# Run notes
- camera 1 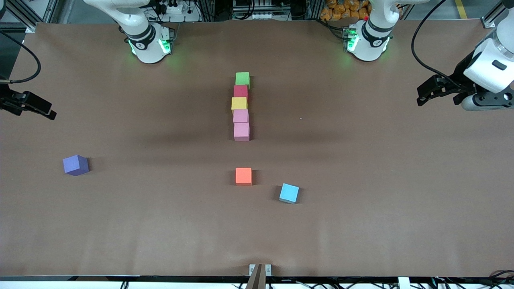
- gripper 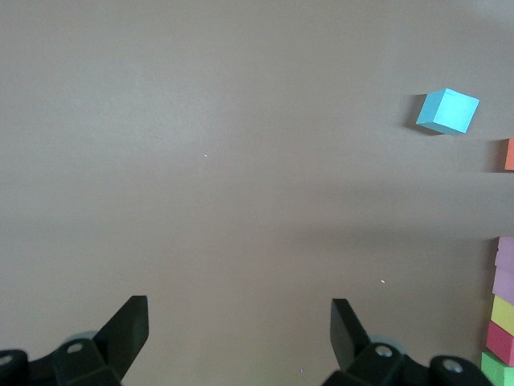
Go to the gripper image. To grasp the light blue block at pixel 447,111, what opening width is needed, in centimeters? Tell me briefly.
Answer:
For the light blue block at pixel 447,111, the width is 8.3 centimetres.
